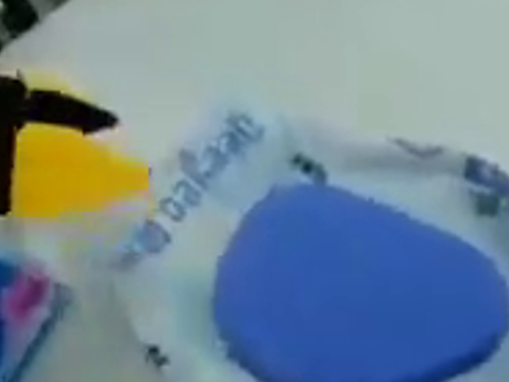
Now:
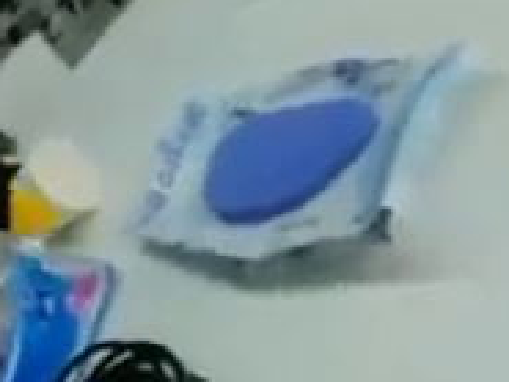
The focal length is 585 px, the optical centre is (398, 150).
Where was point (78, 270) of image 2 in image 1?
[25, 268]
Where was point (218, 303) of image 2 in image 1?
out of view
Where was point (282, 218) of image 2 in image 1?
out of view
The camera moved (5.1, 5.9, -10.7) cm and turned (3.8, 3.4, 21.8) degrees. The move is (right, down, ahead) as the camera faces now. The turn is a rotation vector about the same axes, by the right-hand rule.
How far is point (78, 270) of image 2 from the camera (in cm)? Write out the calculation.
Same point in image 1: (25, 268)
Lens distortion: too large to triangulate
Depth by eye ≈ 33.3 cm
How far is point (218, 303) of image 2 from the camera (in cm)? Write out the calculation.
Same point in image 1: out of view, so can't triangulate
Depth by eye ≈ 25.5 cm
